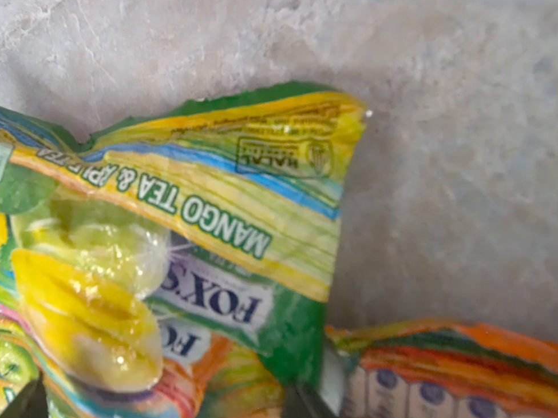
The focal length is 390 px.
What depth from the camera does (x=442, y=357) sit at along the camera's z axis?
0.331ft

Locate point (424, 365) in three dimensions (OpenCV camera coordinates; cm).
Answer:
(3.0, 3.2, 10.1)

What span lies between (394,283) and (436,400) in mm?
27

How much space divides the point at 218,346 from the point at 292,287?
21mm

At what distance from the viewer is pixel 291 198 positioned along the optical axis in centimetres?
9.0

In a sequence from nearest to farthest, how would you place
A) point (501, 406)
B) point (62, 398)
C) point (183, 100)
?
1. point (62, 398)
2. point (501, 406)
3. point (183, 100)

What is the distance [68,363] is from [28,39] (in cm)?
10.9

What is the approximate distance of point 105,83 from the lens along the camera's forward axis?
11.8 centimetres

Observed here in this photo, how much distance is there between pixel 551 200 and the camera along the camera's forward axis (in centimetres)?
10.8

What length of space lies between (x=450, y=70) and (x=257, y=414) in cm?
8.9

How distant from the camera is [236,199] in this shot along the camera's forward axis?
8.7 cm

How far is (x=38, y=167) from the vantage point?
82 mm

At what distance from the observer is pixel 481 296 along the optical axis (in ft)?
0.371

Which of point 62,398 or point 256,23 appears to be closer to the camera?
point 62,398

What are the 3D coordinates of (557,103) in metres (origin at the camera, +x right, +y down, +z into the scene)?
(0.058, -0.022, 0.105)

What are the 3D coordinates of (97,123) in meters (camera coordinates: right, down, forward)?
(-0.062, -0.028, 0.121)

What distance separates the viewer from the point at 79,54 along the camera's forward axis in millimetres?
118

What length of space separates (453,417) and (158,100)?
0.105 m

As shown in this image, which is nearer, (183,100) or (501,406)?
(501,406)

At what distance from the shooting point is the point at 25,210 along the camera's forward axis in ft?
0.266

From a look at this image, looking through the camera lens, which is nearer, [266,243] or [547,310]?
[266,243]

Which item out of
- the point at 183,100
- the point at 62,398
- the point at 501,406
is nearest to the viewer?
the point at 62,398

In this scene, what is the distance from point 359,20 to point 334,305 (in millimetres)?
72
